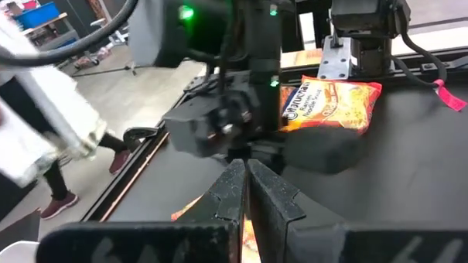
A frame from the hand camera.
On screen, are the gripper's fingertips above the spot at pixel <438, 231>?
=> yes
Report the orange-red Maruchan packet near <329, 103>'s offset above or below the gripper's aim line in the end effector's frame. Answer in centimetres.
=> down by 3.7cm
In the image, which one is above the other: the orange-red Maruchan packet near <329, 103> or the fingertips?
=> the orange-red Maruchan packet near <329, 103>
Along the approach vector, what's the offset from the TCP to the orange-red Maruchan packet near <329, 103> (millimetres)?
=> about 253mm
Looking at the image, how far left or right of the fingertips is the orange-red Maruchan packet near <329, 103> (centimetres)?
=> right by 14.3cm
